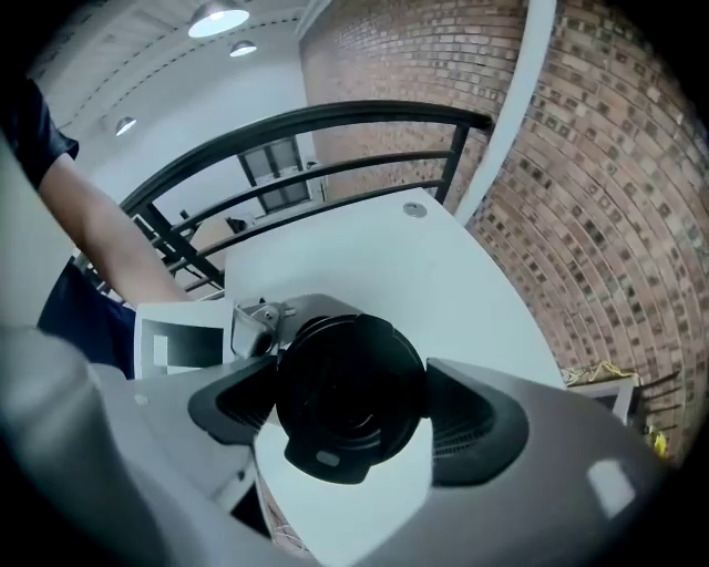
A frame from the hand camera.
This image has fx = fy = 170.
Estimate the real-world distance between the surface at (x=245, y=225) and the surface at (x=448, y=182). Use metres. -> around 4.634 metres
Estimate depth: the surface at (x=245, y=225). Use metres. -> around 3.846 metres
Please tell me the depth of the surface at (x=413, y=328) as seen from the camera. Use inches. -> around 10.8 inches
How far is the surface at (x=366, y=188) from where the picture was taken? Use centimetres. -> around 215.8 centimetres
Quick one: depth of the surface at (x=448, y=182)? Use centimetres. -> around 78.7 centimetres
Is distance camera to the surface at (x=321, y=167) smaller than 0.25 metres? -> no
